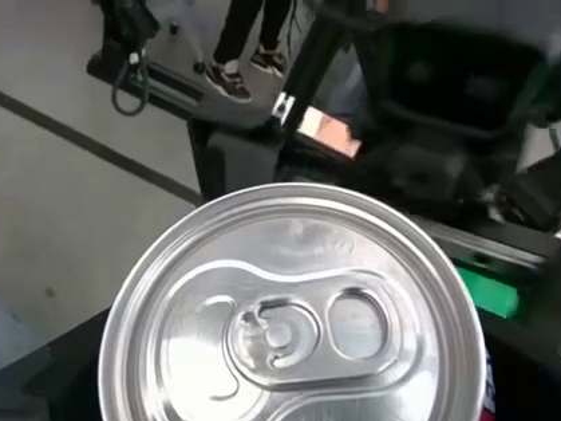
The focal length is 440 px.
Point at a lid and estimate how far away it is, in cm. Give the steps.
Position in the image: (293, 355)
Endpoints: (105, 333), (481, 333)
Size in pixels = 481 − 105 = 376 px
Physical size ≈ 5.9 cm
Distance = focal length × physical size ÷ size in pixels = 440 × 5.9 ÷ 376 = 6.9 cm
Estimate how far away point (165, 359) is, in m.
0.069
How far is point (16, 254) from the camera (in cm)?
131.9
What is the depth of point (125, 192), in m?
1.611
